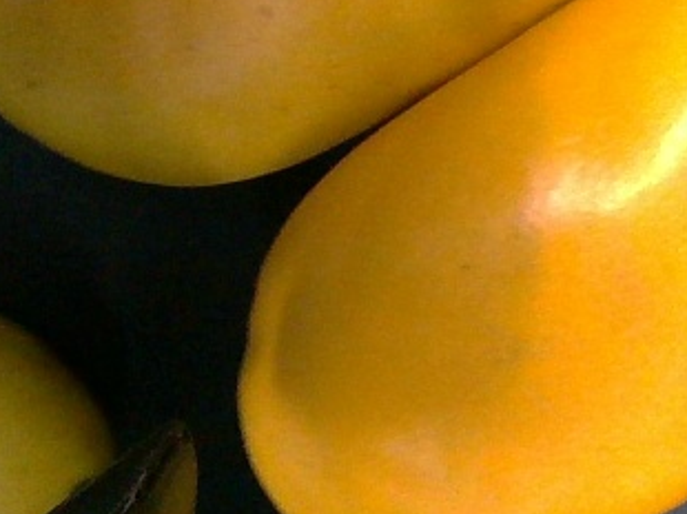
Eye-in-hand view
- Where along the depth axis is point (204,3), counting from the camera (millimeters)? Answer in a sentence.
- In this image, the depth of point (204,3) is roughly 103 mm.
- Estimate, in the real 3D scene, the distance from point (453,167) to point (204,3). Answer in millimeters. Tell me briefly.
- Straight-line distance, point (453,167) to point (204,3): 34 mm.
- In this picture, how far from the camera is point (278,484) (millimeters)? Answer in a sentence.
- From the viewpoint of this photo, point (278,484) is 116 mm away.
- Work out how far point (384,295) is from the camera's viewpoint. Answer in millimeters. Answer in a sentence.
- The distance between the camera and point (384,295) comes out to 100 mm.
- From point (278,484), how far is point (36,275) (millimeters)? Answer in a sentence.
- The distance of point (278,484) from point (36,275) is about 98 mm.
